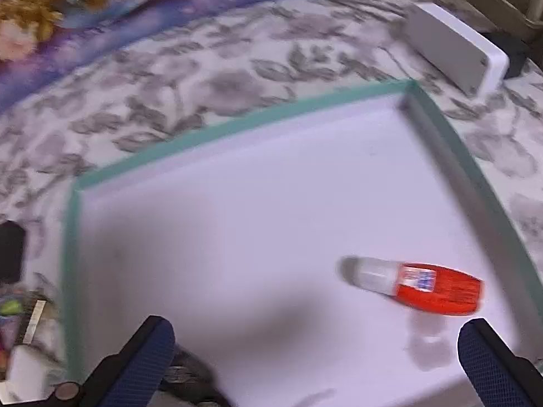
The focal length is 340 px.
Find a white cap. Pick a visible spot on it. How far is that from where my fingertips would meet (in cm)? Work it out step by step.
Where the fingertips would meet: pixel (315, 312), depth ≈ 12.9 cm
White cap: pixel (376, 274), depth ≈ 19.3 cm
Forward = object depth - fingertip depth = 19.3 - 12.9 = 6.4 cm
Right of the fingertips ≈ 3.6 cm
Down from the fingertips ≈ -0.4 cm
Distance = √(forward² + right² + down²) = √(6.4² + 3.6² + (-0.4)²) = 7.4 cm
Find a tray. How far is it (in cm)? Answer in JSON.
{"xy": [225, 229], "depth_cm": 23.1}
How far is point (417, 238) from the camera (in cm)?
21.9
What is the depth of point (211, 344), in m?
0.195
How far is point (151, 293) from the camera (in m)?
0.212
